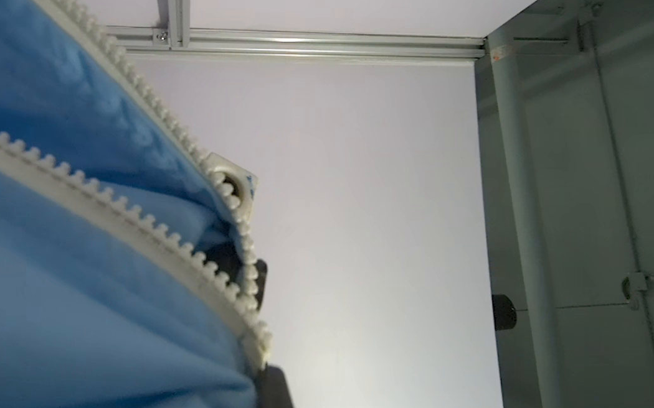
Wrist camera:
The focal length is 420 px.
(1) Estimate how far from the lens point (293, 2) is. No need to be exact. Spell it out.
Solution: Five hundred ninety-four millimetres
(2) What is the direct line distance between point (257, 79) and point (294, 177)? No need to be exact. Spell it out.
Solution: One hundred seventy millimetres
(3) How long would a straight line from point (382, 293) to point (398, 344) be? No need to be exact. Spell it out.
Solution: Eighty-three millimetres
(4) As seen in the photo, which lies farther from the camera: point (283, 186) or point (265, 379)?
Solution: Point (283, 186)
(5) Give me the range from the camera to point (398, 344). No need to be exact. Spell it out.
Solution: Seven hundred seventy-eight millimetres
